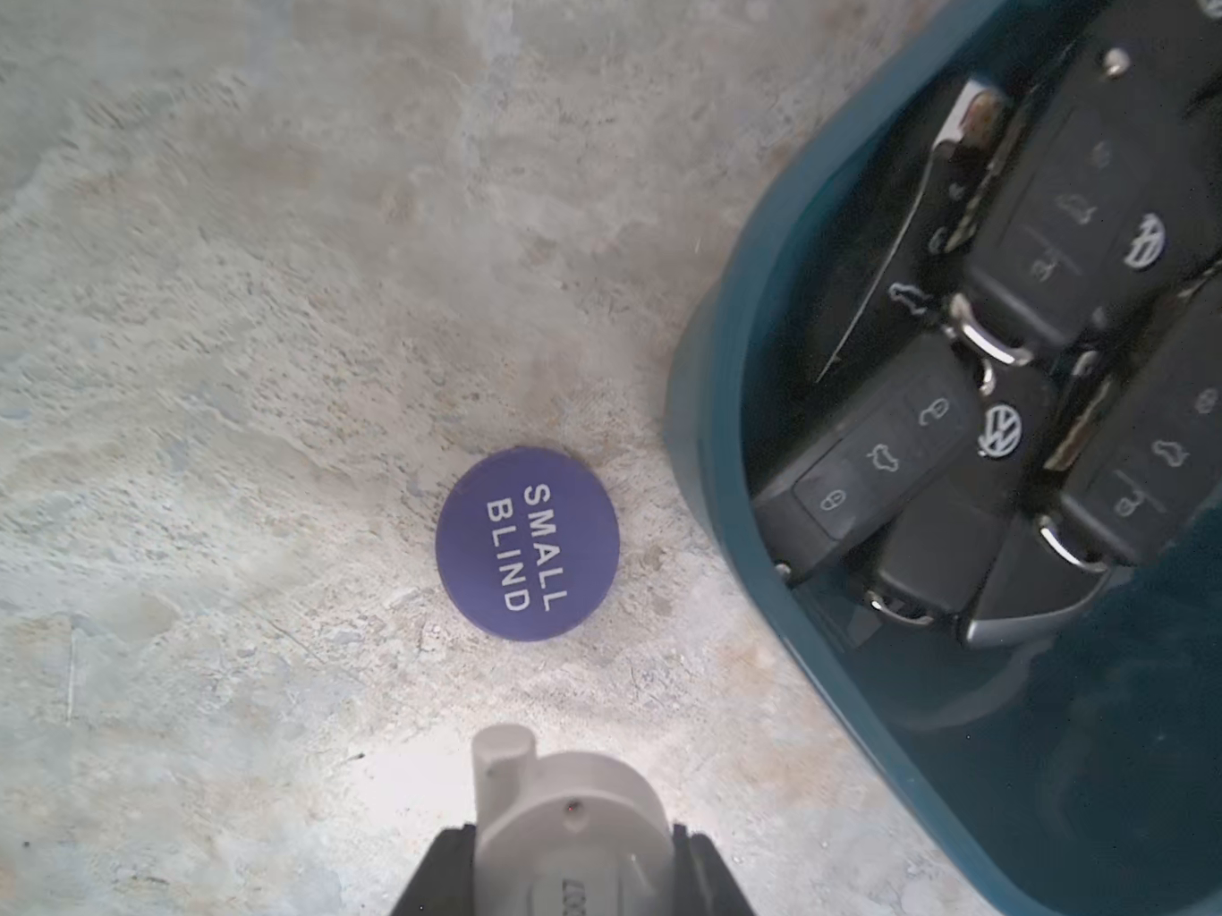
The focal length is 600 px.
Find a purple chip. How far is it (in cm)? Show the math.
Pixel: (527, 543)
Edges: (527, 446), (527, 641)
Apparent size = 641 - 446 = 195 px
True size ≈ 4.6 cm
Distance = focal length * true size / apparent size = 600 * 4.6 / 195 = 14.2 cm
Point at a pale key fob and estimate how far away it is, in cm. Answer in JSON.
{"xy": [564, 789], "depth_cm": 8.2}
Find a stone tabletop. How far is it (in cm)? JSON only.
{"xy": [24, 323], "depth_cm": 13.2}
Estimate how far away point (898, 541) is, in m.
0.147
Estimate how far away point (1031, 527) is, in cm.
14.9
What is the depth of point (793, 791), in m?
0.174
